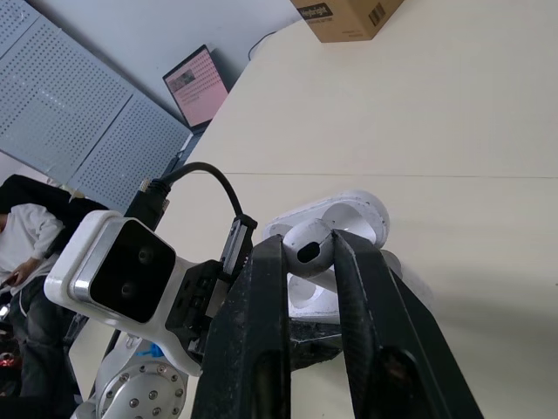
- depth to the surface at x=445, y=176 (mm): 276
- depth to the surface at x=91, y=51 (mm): 1257
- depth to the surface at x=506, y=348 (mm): 189
